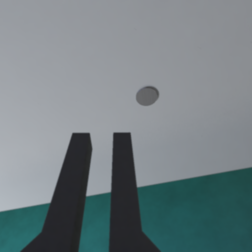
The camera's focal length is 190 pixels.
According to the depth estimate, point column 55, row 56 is 17.2 cm from the camera.
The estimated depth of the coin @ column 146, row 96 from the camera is 19.7 cm.
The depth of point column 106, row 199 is 72.9 cm.
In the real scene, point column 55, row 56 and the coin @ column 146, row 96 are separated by 9.4 cm, point to point.
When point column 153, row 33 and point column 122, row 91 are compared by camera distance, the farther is point column 122, row 91.
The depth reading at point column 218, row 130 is 23.0 cm.
